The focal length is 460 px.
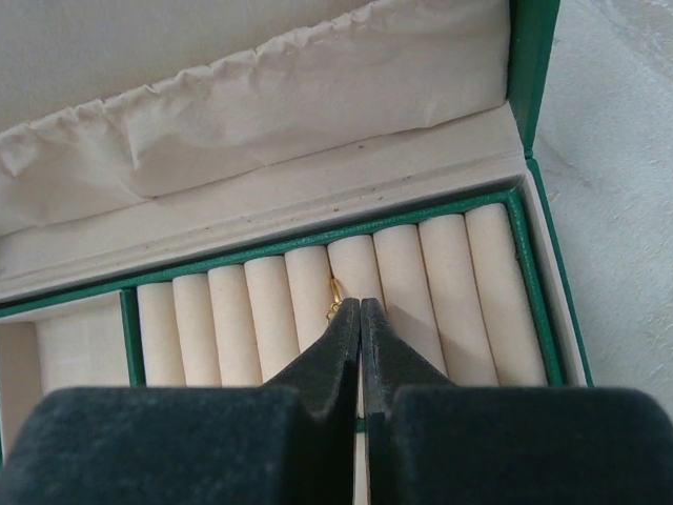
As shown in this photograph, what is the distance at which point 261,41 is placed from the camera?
118 mm

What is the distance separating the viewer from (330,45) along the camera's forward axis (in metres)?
0.118

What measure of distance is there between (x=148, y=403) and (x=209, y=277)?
0.469 ft

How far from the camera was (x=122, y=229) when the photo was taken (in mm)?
179

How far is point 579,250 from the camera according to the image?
0.191 metres

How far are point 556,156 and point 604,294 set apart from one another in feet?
0.208

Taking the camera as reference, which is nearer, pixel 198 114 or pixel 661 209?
pixel 198 114

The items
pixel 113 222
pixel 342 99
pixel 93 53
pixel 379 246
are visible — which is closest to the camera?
pixel 93 53

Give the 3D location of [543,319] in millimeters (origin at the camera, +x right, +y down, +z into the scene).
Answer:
(64, 21, 137)

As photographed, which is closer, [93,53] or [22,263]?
[93,53]

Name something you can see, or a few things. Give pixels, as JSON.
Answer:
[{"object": "ring rolls", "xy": [268, 316]}]

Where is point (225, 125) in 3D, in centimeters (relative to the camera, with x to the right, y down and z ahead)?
(-3.2, -3.7, 13.6)

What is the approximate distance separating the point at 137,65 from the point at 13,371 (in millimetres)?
147

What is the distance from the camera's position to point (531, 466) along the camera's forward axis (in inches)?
1.16

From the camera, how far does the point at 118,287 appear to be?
0.177m

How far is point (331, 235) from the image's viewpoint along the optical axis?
16.0cm

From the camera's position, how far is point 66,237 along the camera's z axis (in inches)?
7.29

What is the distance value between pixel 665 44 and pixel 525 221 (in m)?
0.125
